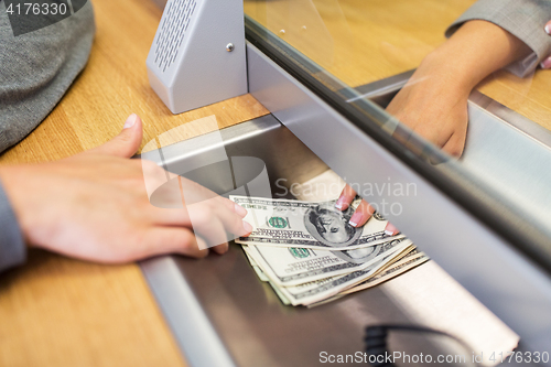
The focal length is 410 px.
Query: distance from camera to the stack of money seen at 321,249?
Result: 325 mm
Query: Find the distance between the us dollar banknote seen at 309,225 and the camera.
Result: 344 mm
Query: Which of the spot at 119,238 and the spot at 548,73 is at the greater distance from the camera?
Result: the spot at 548,73
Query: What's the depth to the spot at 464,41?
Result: 393 mm
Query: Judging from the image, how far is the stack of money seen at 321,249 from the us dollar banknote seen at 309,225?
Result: 27 mm
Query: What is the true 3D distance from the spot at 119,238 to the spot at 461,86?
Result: 293 mm
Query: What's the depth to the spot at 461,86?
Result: 348 mm
